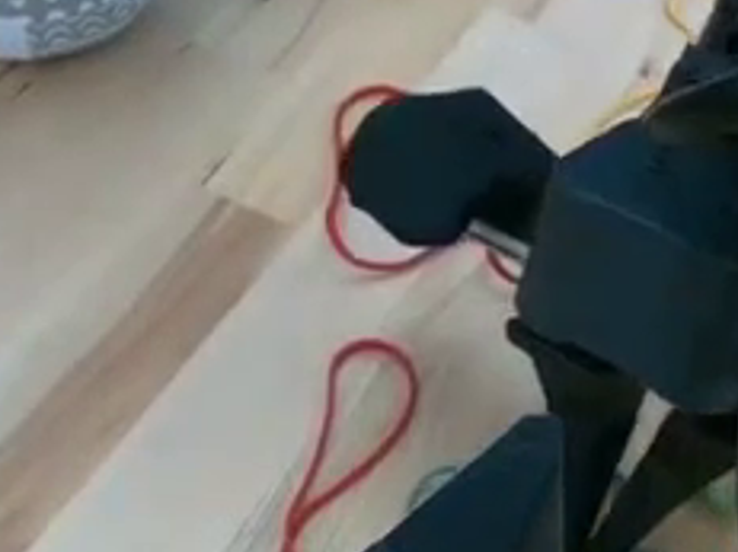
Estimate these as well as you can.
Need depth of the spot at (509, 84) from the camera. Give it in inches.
16.2
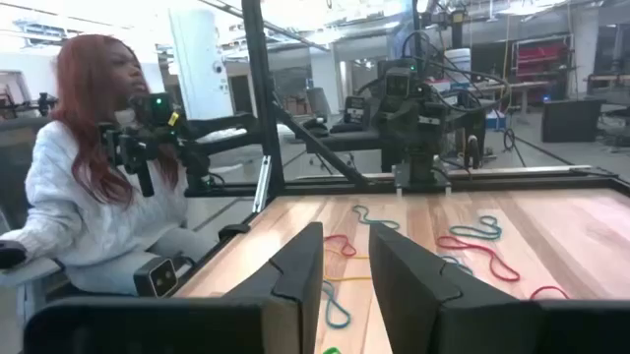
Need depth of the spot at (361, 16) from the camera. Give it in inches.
160.1
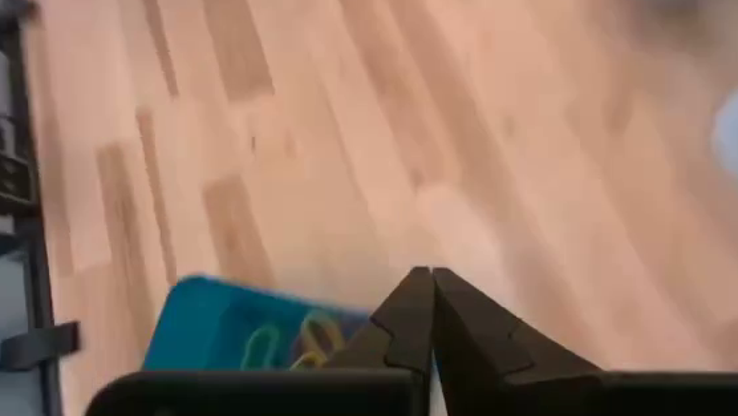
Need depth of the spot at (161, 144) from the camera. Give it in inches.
16.1
